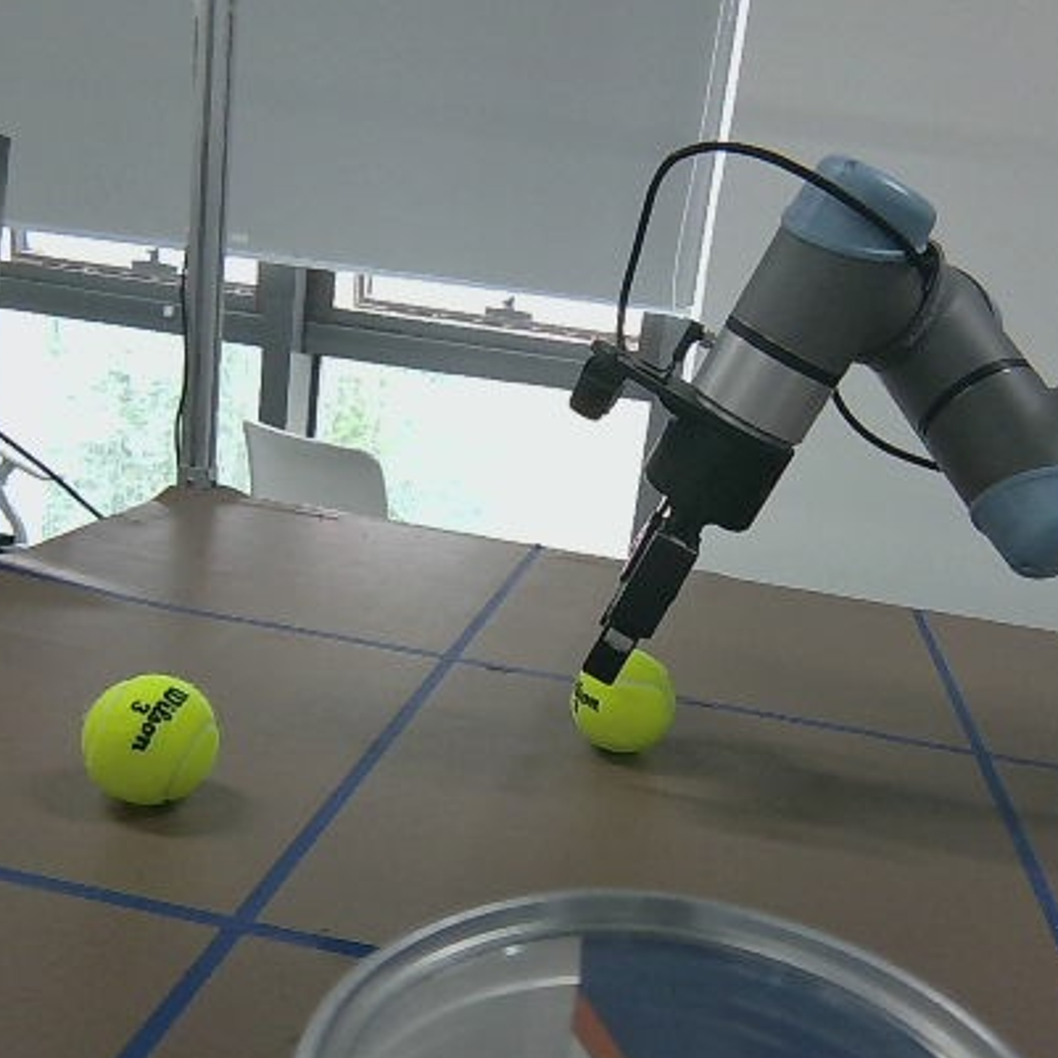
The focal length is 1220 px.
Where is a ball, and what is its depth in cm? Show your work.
Pixel: (154, 732)
Endpoints: (83, 738), (217, 738)
Size in pixels = 217 - 83 = 134 px
Physical size ≈ 6.7 cm
Distance from the camera = focal length * physical size / size in pixels = 1220 * 6.7 / 134 = 61.0 cm
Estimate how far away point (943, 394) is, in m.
0.676
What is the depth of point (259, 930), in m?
0.554
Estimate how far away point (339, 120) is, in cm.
240.8
